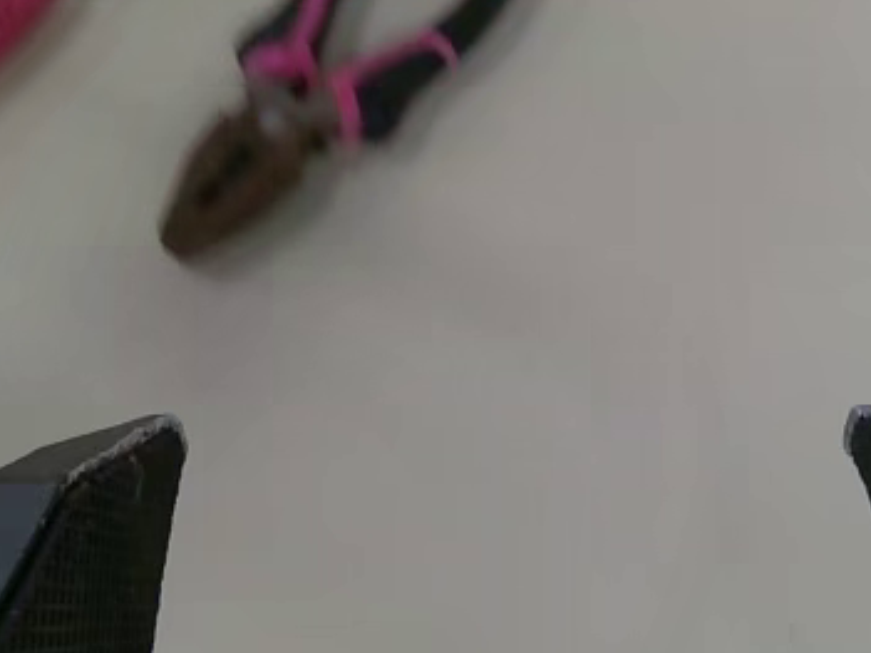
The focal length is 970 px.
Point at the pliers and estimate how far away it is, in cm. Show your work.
Pixel: (301, 105)
Endpoints: (269, 18), (395, 131)
Size in the image = sqrt((395 - 269)**2 + (131 - 18)**2) = 169 px
Physical size ~ 4.6 cm
Distance from the camera = focal length * physical size / size in the image = 970 * 4.6 / 169 = 26.4 cm
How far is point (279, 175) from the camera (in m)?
0.242
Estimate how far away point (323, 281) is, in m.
0.239
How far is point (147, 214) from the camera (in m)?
0.239
